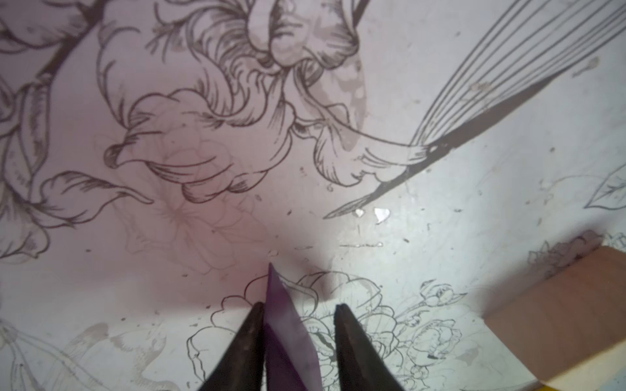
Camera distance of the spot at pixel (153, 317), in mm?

99mm.

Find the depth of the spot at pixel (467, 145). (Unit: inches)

3.4in.

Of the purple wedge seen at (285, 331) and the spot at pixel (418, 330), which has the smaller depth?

The purple wedge seen at (285, 331).

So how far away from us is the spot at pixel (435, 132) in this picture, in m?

0.083m.

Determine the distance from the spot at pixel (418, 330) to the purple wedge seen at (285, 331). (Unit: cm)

7.3cm.

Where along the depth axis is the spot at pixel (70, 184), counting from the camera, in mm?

78mm.

